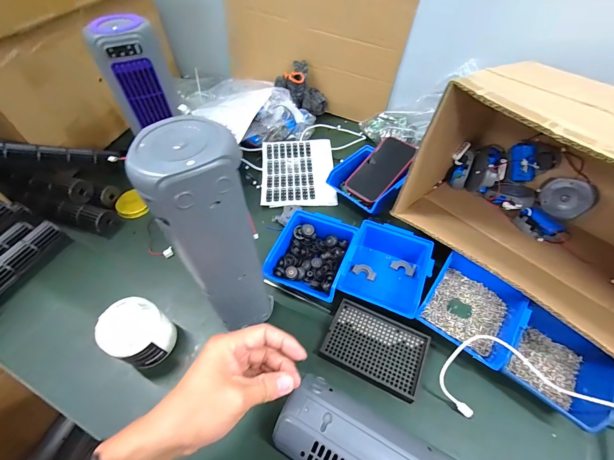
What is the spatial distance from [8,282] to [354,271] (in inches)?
23.05

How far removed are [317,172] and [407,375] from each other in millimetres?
429

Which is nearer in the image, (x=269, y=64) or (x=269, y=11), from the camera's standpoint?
(x=269, y=11)

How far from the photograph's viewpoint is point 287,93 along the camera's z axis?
26.53 inches

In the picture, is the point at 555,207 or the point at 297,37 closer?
the point at 555,207

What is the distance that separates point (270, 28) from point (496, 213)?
64.8 centimetres

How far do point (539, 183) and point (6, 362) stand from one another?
0.994m

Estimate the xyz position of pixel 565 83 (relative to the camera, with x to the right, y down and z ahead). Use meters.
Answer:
(0.338, -0.193, 0.382)

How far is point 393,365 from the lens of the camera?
0.406m

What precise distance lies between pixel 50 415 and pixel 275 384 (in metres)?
1.110

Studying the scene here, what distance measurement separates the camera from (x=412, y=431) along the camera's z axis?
0.382 metres

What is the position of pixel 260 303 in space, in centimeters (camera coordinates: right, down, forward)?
(-6.5, 10.2, 40.7)

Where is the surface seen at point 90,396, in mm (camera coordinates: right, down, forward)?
(-433, 332, 581)

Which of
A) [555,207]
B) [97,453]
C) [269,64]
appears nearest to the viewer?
[97,453]

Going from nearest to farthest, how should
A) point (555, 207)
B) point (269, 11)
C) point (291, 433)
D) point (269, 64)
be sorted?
point (291, 433)
point (555, 207)
point (269, 11)
point (269, 64)

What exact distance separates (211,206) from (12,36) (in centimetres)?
57.3

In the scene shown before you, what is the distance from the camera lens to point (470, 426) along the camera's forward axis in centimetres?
37.1

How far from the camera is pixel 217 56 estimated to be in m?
0.997

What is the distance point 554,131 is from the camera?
30.2 centimetres

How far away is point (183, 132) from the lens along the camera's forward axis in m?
0.234

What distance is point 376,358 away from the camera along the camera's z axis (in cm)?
41.4

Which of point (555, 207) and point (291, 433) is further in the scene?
point (555, 207)

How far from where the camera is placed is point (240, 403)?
0.259 m
